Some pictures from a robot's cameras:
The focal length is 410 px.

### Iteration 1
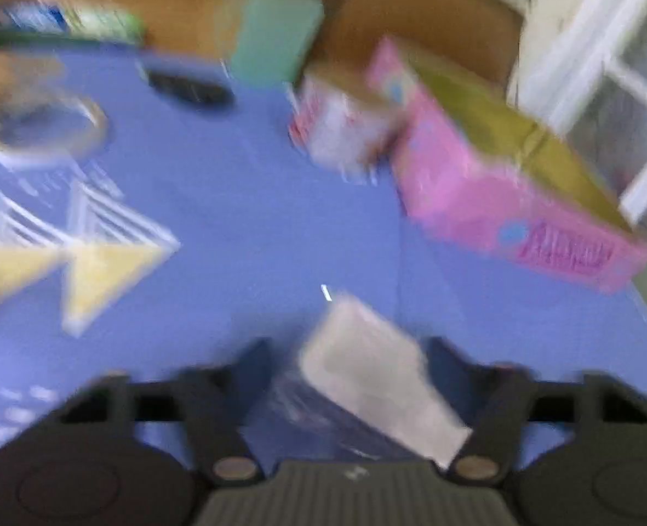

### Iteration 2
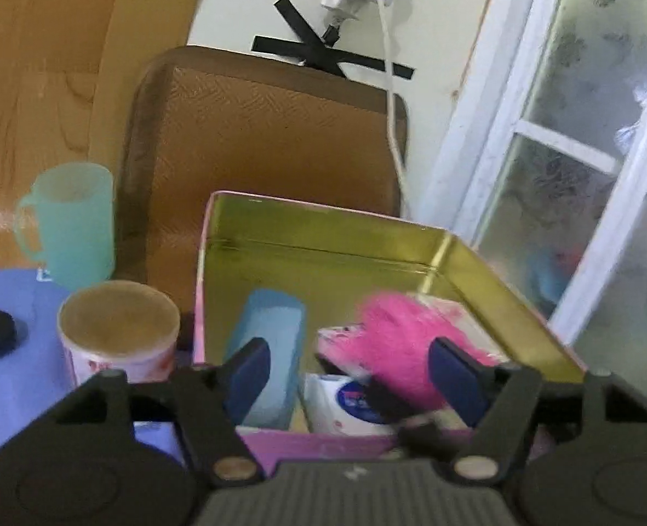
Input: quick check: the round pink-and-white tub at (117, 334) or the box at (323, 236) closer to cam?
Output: The round pink-and-white tub
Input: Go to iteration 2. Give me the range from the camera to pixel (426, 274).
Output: 20.2 inches
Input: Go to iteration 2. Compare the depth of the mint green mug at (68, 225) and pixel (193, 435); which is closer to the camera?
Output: Pixel (193, 435)
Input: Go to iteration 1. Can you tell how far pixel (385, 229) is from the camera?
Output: 10.6 inches
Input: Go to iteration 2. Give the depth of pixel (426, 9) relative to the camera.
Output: 18.4 inches
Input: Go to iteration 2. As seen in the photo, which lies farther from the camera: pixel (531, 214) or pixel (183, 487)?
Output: Pixel (531, 214)
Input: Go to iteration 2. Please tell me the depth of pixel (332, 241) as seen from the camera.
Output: 18.9 inches
